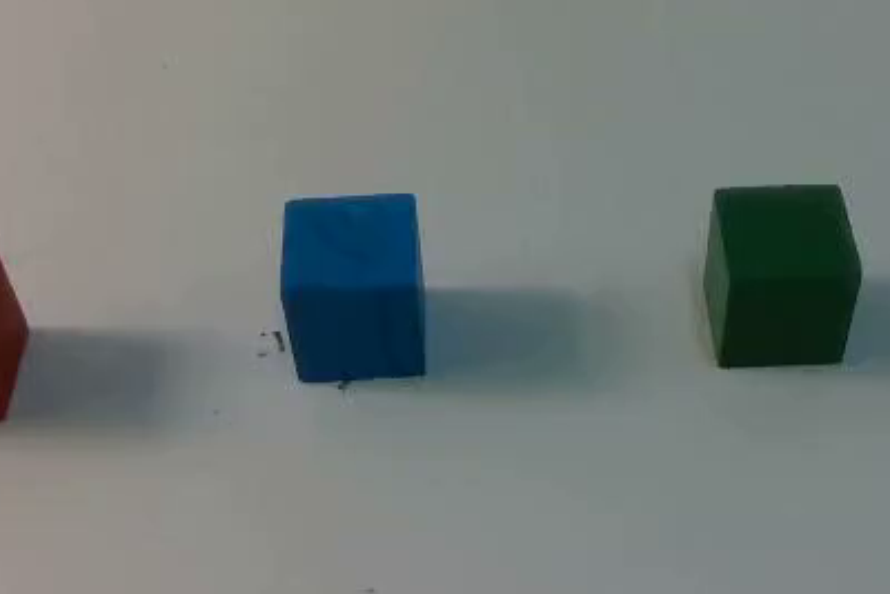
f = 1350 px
Would the green cube @ (x=779, y=274) make it through a 3 centimeters-wide passage? Nope.
